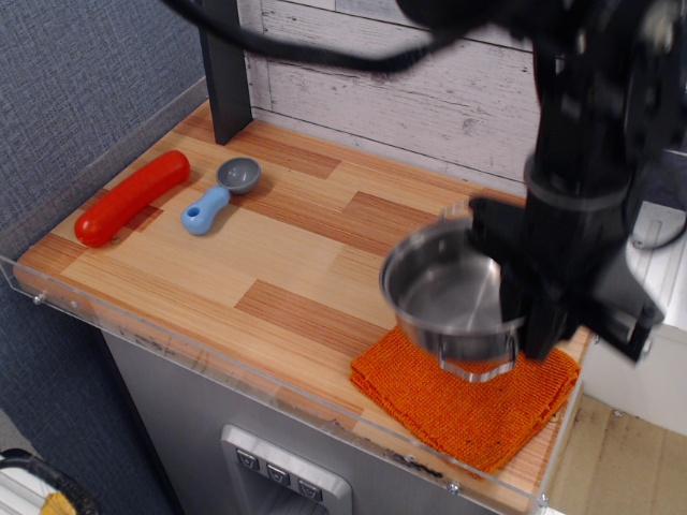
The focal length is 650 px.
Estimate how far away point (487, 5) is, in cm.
14.9
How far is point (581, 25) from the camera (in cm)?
17.9
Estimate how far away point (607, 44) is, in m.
0.186
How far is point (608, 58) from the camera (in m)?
0.191
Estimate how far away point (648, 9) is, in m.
0.186
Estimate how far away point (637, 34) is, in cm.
19.1
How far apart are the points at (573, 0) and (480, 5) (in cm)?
4.2
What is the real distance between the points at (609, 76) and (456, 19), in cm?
6.9
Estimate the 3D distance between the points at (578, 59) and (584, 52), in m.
0.003
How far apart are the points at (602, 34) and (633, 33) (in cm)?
1.4
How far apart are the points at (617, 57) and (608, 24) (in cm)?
1.5
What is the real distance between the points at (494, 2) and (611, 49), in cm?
6.0
